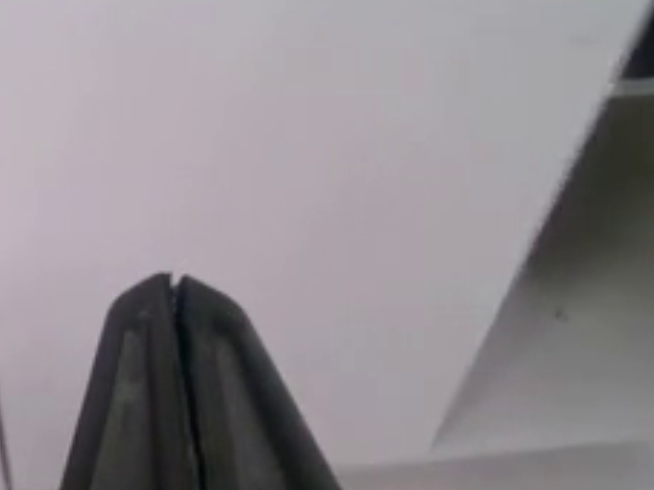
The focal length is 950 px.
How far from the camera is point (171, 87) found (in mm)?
355

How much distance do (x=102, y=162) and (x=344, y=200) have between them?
109mm

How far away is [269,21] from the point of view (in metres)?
0.349

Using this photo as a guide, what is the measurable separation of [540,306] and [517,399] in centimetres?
8.2

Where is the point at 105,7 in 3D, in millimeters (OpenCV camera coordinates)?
(-76, -81, 323)

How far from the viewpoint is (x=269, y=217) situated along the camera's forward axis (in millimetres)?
420

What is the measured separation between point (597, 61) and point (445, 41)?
0.216 feet

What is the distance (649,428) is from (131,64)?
17.52 inches

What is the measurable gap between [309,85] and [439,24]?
50 millimetres

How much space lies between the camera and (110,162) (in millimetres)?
371

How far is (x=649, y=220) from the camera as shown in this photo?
2.523ft

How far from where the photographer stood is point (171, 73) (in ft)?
1.149

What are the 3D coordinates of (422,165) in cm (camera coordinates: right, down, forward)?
(3.7, -3.2, 42.2)

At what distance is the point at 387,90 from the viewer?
38.7cm

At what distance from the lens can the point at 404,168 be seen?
42.1 centimetres

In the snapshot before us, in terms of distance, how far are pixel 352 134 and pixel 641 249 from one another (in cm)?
41.0

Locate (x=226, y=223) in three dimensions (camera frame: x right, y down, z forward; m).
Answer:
(-0.044, -0.009, 0.413)

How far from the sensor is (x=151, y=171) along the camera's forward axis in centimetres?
38.1
